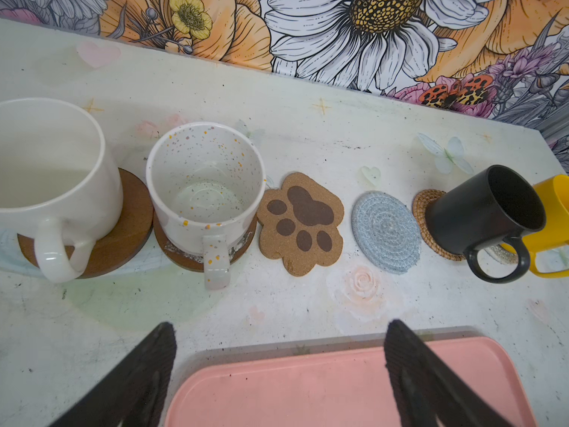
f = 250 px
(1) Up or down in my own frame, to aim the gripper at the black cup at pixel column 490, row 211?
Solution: down
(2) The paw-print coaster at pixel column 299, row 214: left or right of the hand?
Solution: right
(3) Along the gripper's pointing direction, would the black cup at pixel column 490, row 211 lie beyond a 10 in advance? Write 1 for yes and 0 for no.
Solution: 0
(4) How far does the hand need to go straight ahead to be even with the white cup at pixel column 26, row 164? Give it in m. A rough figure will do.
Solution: approx. 0.13 m
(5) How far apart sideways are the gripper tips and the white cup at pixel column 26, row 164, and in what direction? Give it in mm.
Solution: left by 197 mm
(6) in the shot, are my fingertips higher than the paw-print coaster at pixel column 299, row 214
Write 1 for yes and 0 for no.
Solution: 0
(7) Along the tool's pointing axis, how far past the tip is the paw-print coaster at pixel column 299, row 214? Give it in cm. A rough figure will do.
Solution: approx. 21 cm
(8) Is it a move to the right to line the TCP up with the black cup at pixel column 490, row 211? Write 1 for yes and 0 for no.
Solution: 1
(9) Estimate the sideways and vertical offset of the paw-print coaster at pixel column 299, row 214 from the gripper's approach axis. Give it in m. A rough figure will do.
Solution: right by 0.03 m / down by 0.08 m
